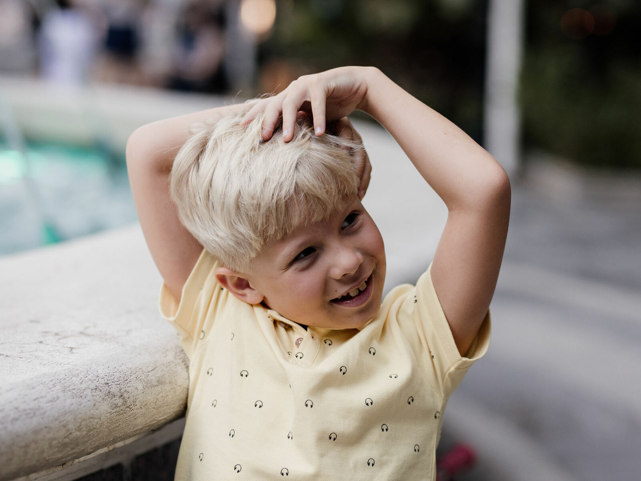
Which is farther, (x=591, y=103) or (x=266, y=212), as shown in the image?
(x=591, y=103)

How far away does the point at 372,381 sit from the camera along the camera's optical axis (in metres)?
0.95

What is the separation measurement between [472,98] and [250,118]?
5498mm

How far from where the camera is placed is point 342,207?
924mm

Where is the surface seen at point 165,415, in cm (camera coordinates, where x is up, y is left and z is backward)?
(-31, 27, -101)

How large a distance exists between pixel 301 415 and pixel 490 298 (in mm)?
370

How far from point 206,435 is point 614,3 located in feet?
17.6

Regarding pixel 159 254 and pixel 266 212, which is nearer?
pixel 266 212

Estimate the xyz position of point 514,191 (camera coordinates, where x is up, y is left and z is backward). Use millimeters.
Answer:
(405, -1599, -4773)

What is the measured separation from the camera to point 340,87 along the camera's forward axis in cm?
99

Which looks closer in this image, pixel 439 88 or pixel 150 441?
pixel 150 441

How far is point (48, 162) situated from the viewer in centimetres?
451

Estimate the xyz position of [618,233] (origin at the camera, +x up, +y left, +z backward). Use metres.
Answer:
(0.05, -1.89, -3.66)

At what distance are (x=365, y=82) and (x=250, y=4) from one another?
27.0 feet

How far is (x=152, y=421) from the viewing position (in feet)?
3.25

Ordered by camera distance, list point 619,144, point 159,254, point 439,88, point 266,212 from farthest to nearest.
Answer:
1. point 439,88
2. point 619,144
3. point 159,254
4. point 266,212

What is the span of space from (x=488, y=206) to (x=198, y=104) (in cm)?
369

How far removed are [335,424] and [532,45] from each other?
5349mm

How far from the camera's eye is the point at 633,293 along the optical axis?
265cm

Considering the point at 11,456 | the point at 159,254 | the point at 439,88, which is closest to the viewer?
the point at 11,456

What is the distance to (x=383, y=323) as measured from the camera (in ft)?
3.34

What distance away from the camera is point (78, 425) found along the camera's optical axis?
84 cm

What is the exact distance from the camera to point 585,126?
4756mm
